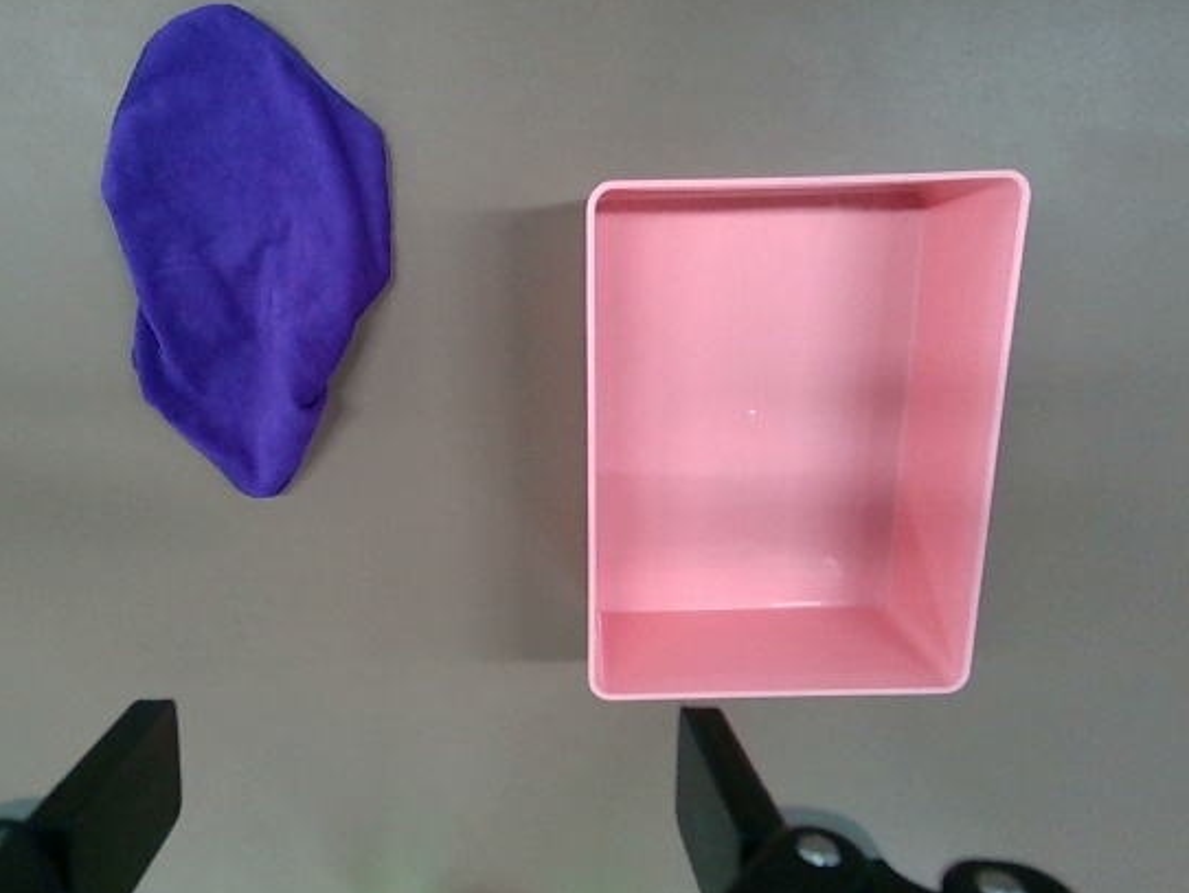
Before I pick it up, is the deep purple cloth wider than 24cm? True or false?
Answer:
false
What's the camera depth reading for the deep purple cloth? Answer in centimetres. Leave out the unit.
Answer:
56.0
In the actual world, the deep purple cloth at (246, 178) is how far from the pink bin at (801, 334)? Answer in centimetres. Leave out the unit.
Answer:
38.6
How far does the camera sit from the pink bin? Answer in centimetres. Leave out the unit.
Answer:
57.4
